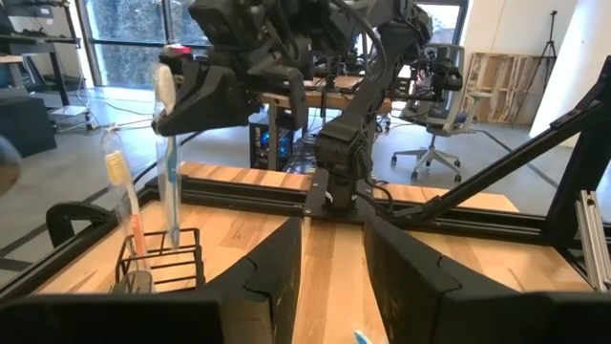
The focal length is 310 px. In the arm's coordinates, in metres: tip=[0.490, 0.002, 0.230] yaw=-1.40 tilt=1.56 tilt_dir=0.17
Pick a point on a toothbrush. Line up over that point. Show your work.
Toothbrush: at (119, 176)
Spot straight below the gripper: below the picture
Error right in the picture ≈ -0.184 m
Error up in the picture ≈ 0.172 m
Picture right, in the arm's axes = (cos(yaw), sin(yaw)) = (cos(-1.40), sin(-1.40)) = (0.170, -0.985)
Picture up, in the arm's axes = (-sin(yaw), cos(yaw)) = (0.985, 0.170)
Move = error right · picture right + error up · picture up = -0.184 · (0.170, -0.985) + 0.172 · (0.985, 0.170) = (0.138, 0.210) m
Goal = tip + move = (0.490, 0.002) + (0.138, 0.210) = (0.628, 0.212) m
Length of the move = √(0.138² + 0.210²) = 0.251 m
Lined up before the move (within 0.02 m)? 0.251 ≥ 0.02, so no
